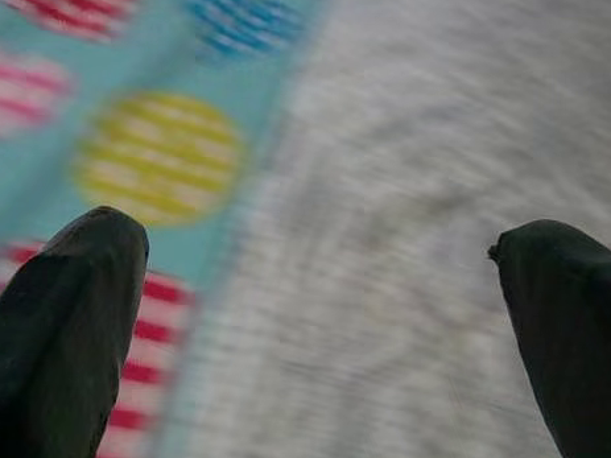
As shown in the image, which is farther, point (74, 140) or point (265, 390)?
point (74, 140)

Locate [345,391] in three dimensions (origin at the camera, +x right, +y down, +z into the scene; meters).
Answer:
(0.019, 0.076, 0.254)

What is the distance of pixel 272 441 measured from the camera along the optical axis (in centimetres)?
23.6

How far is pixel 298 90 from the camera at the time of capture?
351 mm

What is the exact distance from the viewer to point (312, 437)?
24.1cm

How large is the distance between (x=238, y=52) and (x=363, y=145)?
107 millimetres

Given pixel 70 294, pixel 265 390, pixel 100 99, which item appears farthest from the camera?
pixel 100 99

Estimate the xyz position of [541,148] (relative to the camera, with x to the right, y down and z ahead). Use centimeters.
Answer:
(16.1, -5.5, 37.2)

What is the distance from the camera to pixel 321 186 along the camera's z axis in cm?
31.4

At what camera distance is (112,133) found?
0.299 m

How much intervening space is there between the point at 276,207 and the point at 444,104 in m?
0.154

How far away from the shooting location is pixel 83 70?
31.9 centimetres

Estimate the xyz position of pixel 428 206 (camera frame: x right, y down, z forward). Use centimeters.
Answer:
(7.3, -1.3, 32.3)

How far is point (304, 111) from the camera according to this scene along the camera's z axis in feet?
1.124

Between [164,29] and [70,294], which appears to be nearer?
[70,294]

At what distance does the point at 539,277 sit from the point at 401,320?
194 millimetres

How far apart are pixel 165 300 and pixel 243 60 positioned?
0.178m

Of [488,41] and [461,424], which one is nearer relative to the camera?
[461,424]

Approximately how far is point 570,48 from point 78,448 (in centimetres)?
48.3

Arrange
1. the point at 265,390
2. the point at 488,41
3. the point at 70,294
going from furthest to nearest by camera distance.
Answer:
the point at 488,41
the point at 265,390
the point at 70,294

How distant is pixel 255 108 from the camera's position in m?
0.333

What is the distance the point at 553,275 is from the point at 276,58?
0.307 m

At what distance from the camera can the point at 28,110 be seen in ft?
0.970
